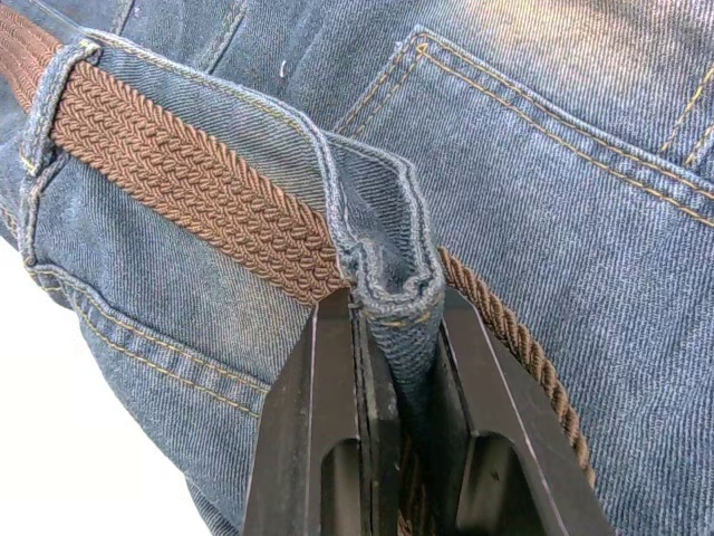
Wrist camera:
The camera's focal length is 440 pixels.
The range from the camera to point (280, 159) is 10.6 centimetres.
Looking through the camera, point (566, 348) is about 8.9 centimetres away.
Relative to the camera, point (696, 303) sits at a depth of 8.8 centimetres.
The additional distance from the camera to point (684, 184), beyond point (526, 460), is 4.0 centimetres.
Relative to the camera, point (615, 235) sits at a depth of 9.6 centimetres.
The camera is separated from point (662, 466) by 7.8 centimetres.
